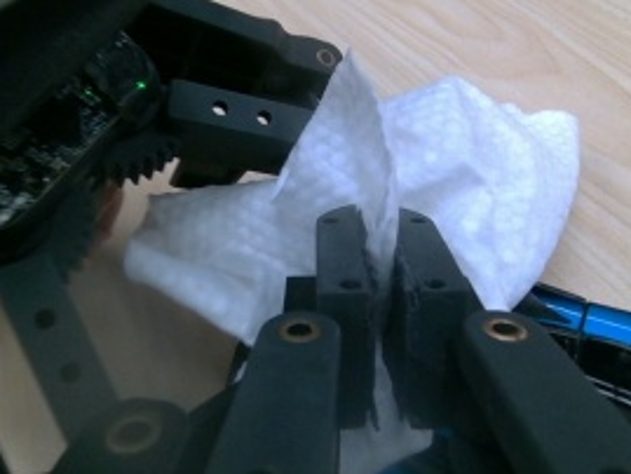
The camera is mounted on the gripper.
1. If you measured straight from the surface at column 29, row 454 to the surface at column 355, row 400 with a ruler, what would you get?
Around 120 millimetres
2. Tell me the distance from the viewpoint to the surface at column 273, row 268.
Around 98 millimetres
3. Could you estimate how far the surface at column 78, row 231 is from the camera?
Around 97 millimetres
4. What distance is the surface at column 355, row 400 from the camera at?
Around 73 millimetres
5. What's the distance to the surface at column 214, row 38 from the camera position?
Around 114 millimetres
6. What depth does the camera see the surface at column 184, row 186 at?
Around 144 millimetres
